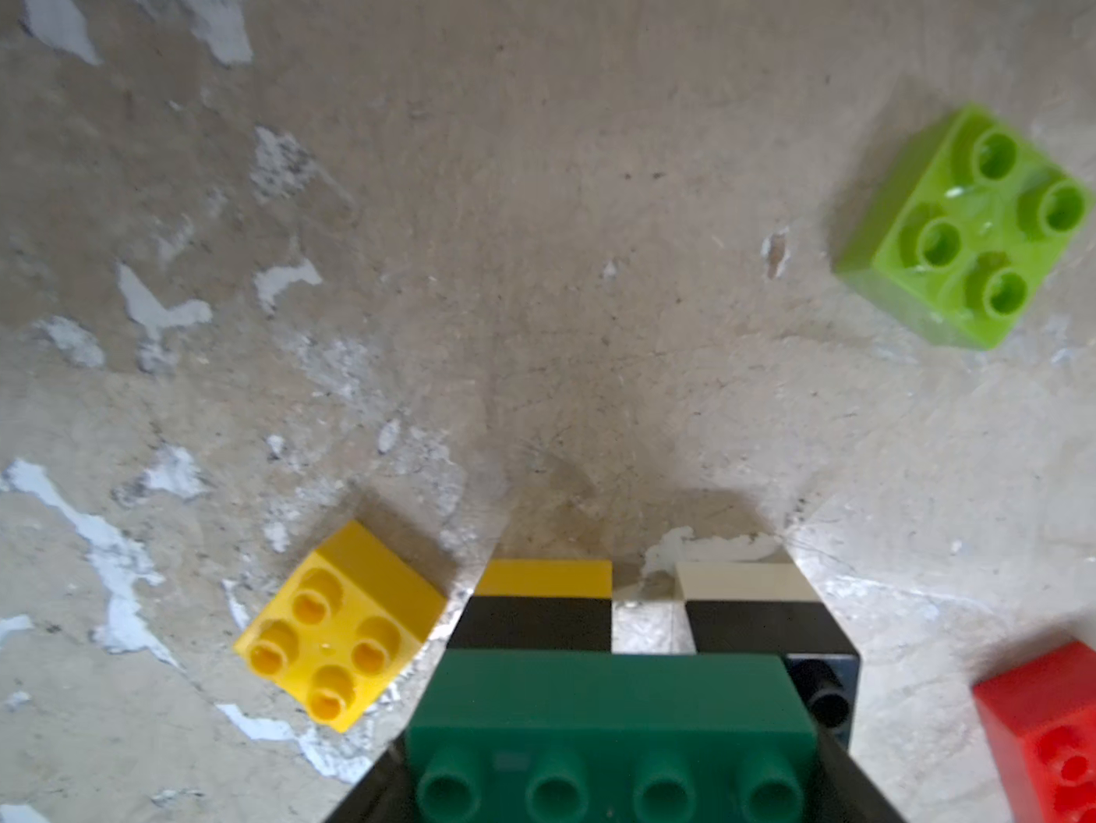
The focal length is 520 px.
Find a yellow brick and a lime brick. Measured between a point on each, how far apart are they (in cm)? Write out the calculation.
Yellow brick: pixel (346, 622), depth ≈ 11.8 cm
Lime brick: pixel (975, 216), depth ≈ 10.1 cm
Gap in the image plane ≈ 15.2 cm
Depth gap = 11.8 - 10.1 = 1.7 cm
Distance = √(gap in the image plane² + depth gap²) = √(15.2² + 1.7²) = 15.3 cm
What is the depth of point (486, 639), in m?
0.103
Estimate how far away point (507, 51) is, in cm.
11.0
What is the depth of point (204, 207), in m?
0.116
